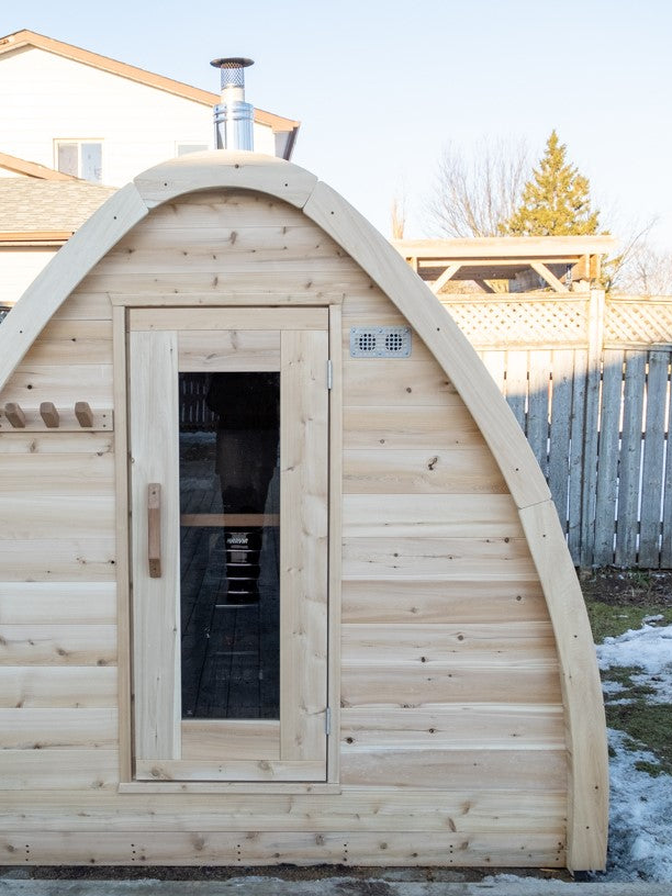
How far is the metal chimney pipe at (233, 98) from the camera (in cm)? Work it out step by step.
Edges: (233, 56), (232, 151)
Actual span ≈ 37.6 cm
Apparent span = √((233 − 232)² + (151 − 56)²) = 95 px
Focal length ≈ 940 px
Distance from the camera = focal length × actual span ÷ apparent span = 940 × 37.6 ÷ 95 = 372.0 cm
